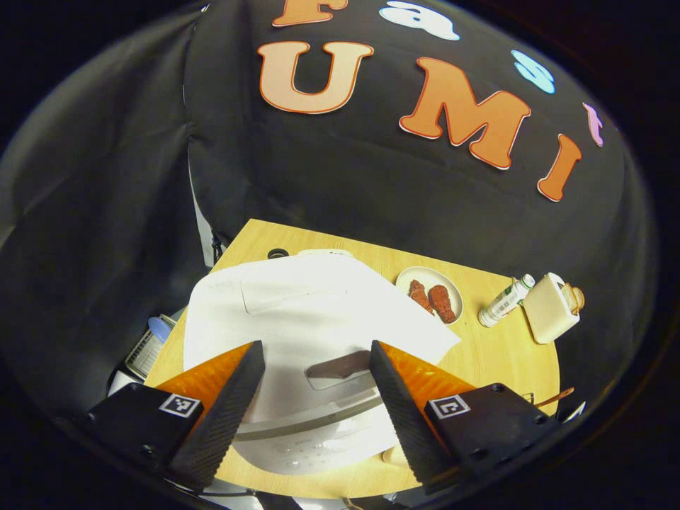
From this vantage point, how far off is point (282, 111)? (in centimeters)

48 centimeters

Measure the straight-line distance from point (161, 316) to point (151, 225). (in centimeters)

56 centimeters

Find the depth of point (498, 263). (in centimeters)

75 centimeters

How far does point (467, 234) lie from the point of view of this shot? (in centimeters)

68 centimeters

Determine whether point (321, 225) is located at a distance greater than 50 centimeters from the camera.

yes

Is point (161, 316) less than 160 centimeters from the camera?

yes

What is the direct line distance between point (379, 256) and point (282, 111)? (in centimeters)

54 centimeters

